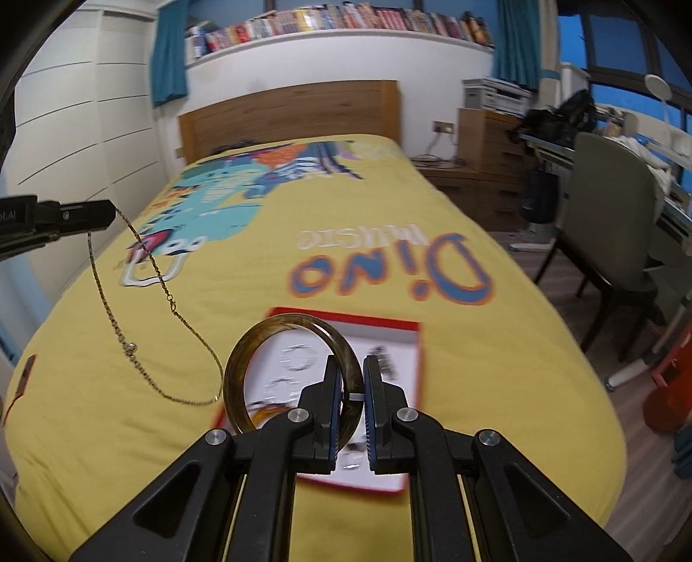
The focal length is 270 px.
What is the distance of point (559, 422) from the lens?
0.741 feet

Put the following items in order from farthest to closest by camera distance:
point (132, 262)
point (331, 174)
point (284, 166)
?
point (284, 166)
point (331, 174)
point (132, 262)

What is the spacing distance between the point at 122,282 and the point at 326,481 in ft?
2.293

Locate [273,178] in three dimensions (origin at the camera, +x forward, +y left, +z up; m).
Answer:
(1.069, 0.346, 0.514)

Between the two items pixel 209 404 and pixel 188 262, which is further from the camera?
pixel 188 262

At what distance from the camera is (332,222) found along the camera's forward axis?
2.151 ft

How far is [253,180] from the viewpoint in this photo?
3.532ft

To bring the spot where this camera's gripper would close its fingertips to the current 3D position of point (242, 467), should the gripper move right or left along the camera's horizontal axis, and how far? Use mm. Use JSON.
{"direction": "left", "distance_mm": 32}

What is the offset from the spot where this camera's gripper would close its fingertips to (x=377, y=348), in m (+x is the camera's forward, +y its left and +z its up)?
(0.218, -0.033, -0.034)

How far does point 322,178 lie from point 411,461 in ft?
3.520

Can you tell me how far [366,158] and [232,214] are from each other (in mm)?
750

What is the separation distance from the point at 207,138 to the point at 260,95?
49.3 cm

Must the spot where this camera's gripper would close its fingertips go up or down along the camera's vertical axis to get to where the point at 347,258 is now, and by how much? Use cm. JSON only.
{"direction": "up", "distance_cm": 10.6}

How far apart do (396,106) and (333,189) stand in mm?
1134

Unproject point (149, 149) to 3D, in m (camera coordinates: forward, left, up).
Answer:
(1.365, 1.538, 1.109)

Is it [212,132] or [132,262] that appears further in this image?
[212,132]

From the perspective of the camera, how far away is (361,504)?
195 mm

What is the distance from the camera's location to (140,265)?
571 mm

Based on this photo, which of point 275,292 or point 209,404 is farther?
point 275,292

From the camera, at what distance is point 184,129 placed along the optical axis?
140.2 centimetres

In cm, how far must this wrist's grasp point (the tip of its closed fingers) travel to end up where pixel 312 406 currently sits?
4.5

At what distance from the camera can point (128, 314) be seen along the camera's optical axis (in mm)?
419

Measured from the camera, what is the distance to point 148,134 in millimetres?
1301

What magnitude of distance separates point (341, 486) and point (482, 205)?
1.813 metres

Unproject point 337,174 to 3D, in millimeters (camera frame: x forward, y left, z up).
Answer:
(1038, 58, 502)

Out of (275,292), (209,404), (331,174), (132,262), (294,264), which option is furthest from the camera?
(331,174)

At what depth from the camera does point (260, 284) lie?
459 mm
